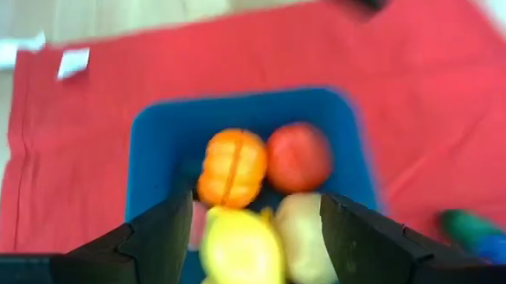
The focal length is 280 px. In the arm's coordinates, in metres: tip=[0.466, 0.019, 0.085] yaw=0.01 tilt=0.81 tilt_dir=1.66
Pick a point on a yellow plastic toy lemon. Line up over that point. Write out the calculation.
Yellow plastic toy lemon: pixel (242, 249)
Spot straight below the gripper: (258, 226)
Error right in the picture ≈ -0.009 m
Error up in the picture ≈ -0.012 m
Picture right, in the arm's axes = (cos(yaw), sin(yaw)) = (cos(0.01), sin(0.01)) = (1.000, 0.010)
Picture up, in the arm's axes = (-sin(yaw), cos(yaw)) = (-0.010, 1.000)
Move = error right * picture right + error up * picture up = -0.009 * (1.000, 0.010) + (-0.012) * (-0.010, 1.000) = (-0.009, -0.012) m
Goal = tip + move = (0.466, 0.019) + (-0.009, -0.012) = (0.457, 0.007) m
Length of the move = sqrt((-0.009)^2 + (-0.012)^2) = 0.015 m
Lined up before the move (within 0.02 m)? 0.015 < 0.02, so yes
